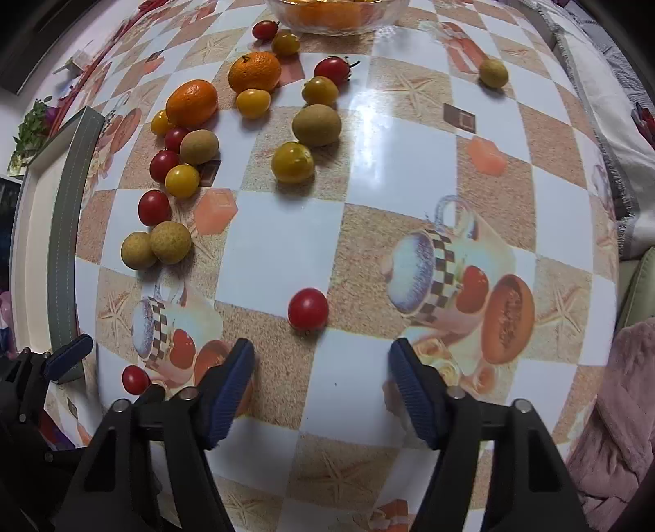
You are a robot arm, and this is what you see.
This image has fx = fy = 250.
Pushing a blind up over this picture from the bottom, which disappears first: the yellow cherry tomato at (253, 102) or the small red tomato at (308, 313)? the small red tomato
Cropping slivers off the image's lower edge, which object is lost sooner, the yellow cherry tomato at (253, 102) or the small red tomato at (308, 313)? the small red tomato
